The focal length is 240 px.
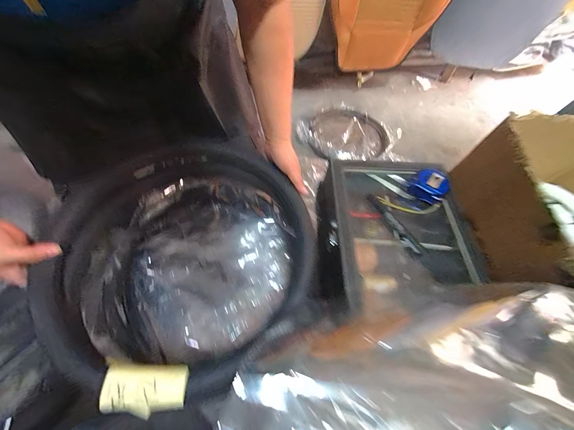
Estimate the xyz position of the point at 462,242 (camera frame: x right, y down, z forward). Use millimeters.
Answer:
(315, 50, 439)

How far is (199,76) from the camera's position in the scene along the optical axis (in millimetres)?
458

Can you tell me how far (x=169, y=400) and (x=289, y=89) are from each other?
1.499 feet

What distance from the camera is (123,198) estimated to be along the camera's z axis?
50.5cm

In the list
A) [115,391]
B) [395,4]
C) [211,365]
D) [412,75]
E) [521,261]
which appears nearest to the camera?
[115,391]

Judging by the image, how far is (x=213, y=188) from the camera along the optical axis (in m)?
0.563

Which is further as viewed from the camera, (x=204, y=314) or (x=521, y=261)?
(x=204, y=314)

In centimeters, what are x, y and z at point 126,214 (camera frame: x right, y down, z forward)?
(-33.3, -0.1, 50.8)

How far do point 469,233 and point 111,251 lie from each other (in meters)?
0.673

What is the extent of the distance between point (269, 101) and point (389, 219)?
0.956 ft

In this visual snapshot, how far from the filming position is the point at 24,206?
637 mm

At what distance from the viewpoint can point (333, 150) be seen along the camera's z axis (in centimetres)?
115.2

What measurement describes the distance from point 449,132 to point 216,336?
1531mm

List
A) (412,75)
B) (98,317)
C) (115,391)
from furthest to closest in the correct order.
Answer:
1. (412,75)
2. (98,317)
3. (115,391)

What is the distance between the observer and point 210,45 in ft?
1.486

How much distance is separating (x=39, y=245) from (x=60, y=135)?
0.731 ft

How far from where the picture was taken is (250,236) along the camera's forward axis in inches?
22.42

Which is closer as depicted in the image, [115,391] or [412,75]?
[115,391]

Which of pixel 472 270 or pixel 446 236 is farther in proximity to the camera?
pixel 446 236

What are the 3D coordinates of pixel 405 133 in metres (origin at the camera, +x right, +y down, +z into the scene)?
(0.655, -0.451, 1.356)

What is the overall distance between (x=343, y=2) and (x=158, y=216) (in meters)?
1.122

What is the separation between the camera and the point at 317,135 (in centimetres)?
118.6

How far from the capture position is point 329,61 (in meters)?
1.386
